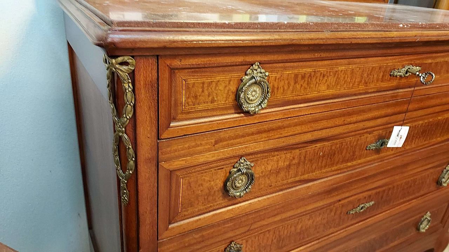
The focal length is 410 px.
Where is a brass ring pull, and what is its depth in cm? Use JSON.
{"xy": [253, 90], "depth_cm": 71.4}
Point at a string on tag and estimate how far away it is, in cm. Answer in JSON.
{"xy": [410, 101], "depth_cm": 97.1}
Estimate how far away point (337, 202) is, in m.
0.996
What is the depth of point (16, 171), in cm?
114.7
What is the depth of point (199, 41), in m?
0.610
